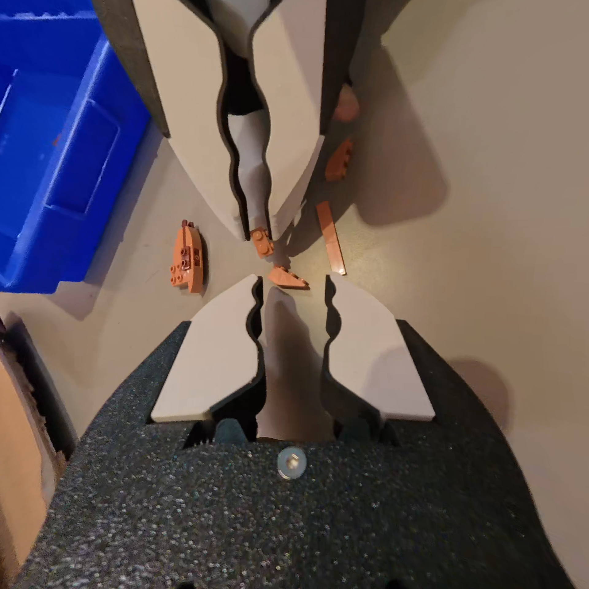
Which has the larger depth value, the grey table at pixel (478,223) or pixel (194,253)?
pixel (194,253)

Depth-wise, which is further back, pixel (105,243) or the orange boat-shaped assembly at pixel (188,258)?
pixel (105,243)

In this picture, how far from the camera is pixel (521,331)?
0.115 metres

which one closer to camera, pixel (39,439) or the long orange tile at pixel (329,237)?
the long orange tile at pixel (329,237)

How distant is the grey table at pixel (478,223) from pixel (406,304)?
0.054 metres

